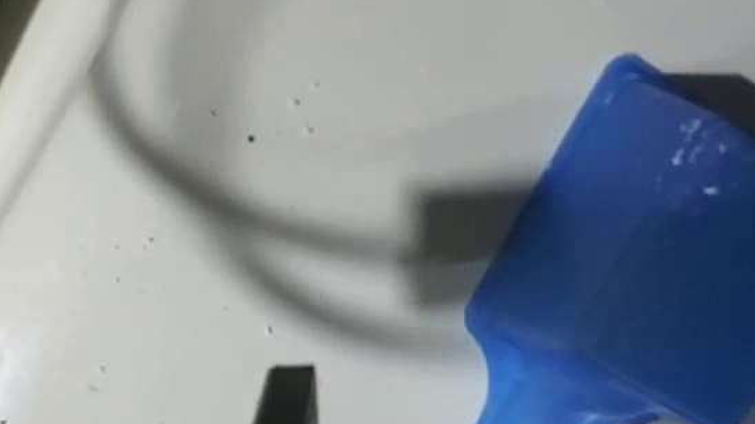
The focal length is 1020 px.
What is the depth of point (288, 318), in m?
0.23
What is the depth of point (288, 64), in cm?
22.4
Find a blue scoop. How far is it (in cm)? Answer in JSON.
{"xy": [678, 241], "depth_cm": 20.4}
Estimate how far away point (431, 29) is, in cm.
23.0
